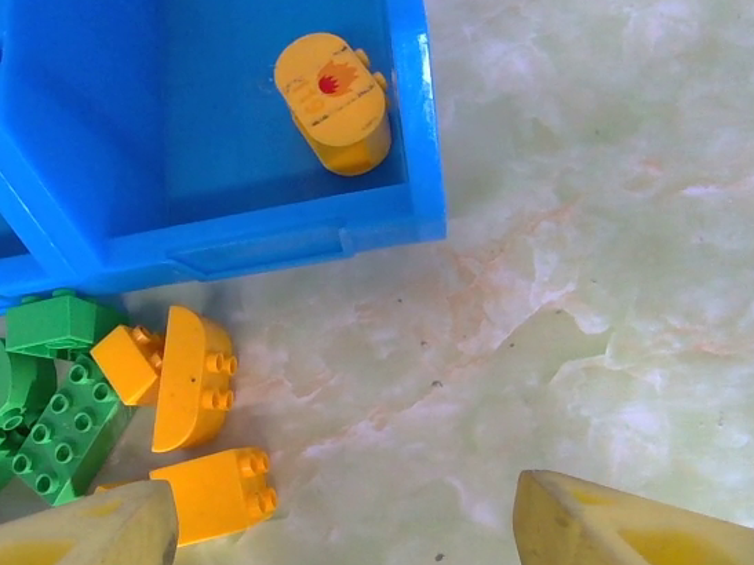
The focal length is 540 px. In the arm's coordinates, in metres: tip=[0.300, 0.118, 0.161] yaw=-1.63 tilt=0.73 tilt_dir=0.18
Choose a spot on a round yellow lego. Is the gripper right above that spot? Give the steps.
Round yellow lego: pixel (334, 102)
Where the gripper would land: (417, 463)
Error right in the image ≈ -0.023 m
Error up in the image ≈ 0.157 m
Image right, in the arm's axes = (cos(yaw), sin(yaw)) = (cos(-1.63), sin(-1.63)) = (-0.059, -0.998)
Image up, in the arm's axes = (-sin(yaw), cos(yaw)) = (0.998, -0.059)
Move = error right · image right + error up · image up = -0.023 · (-0.059, -0.998) + 0.157 · (0.998, -0.059) = (0.158, 0.014) m
New position = tip + move = (0.300, 0.118) + (0.158, 0.014) = (0.458, 0.132) m
Distance to move = √(0.158² + 0.014²) = 0.159 m
Lined up (within 0.02 m)? 0.159 ≥ 0.02, so no
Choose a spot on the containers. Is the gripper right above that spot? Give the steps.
Containers: pixel (428, 167)
Where the gripper would land: (417, 463)
Error right in the image ≈ 0.016 m
Error up in the image ≈ 0.101 m
Image right, in the arm's axes = (cos(yaw), sin(yaw)) = (cos(-1.63), sin(-1.63)) = (-0.059, -0.998)
Image up, in the arm's axes = (-sin(yaw), cos(yaw)) = (0.998, -0.059)
Move = error right · image right + error up · image up = 0.016 · (-0.059, -0.998) + 0.101 · (0.998, -0.059) = (0.100, -0.022) m
New position = tip + move = (0.300, 0.118) + (0.100, -0.022) = (0.400, 0.096) m
Distance to move = √(0.100² + (-0.022)²) = 0.102 m
Lined up (within 0.02 m)? 0.102 ≥ 0.02, so no
